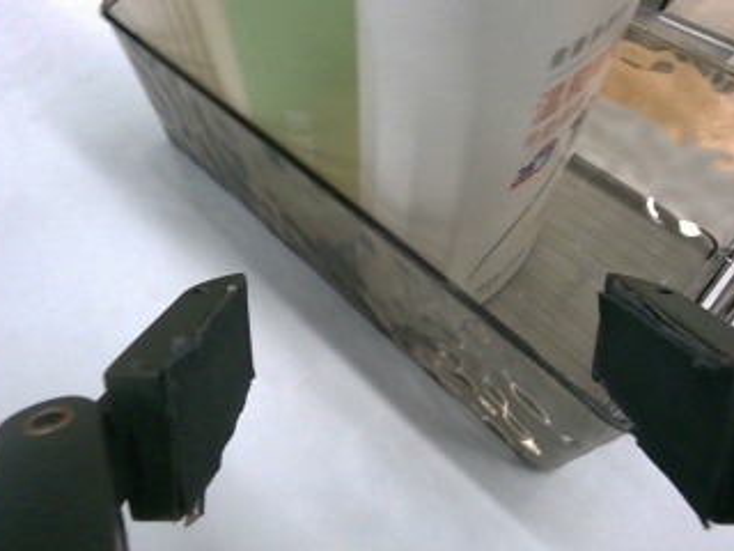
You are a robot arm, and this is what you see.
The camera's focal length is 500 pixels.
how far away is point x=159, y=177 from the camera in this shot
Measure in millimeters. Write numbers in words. Two hundred sixty-five millimetres.
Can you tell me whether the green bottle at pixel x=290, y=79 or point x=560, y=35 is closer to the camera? Point x=560, y=35.
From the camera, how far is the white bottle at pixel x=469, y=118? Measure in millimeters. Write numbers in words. One hundred fourteen millimetres.
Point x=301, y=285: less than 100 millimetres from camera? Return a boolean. False
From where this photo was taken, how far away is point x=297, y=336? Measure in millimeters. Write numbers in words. Two hundred eighteen millimetres.
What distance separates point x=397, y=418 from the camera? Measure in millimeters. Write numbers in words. One hundred ninety-nine millimetres.
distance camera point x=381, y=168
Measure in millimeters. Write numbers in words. One hundred forty-five millimetres.
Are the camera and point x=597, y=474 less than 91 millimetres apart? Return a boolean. False
